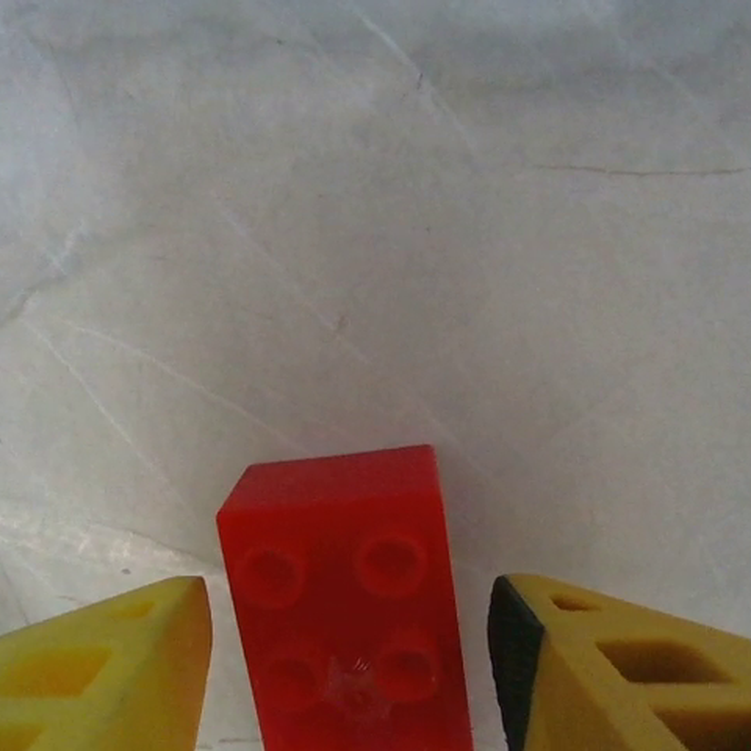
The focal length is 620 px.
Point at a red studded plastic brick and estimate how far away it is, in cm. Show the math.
Location: (337, 551)
Endpoints: (239, 622), (453, 596)
Size in pixels = sqrt((453 - 239)^2 + (622 - 596)^2) = 216 px
Real size ≈ 3.1 cm
Depth = focal length * real size / size in pixels = 620 * 3.1 / 216 = 8.9 cm
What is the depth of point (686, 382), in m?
0.094
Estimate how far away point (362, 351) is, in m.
0.098
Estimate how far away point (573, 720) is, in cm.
6.3
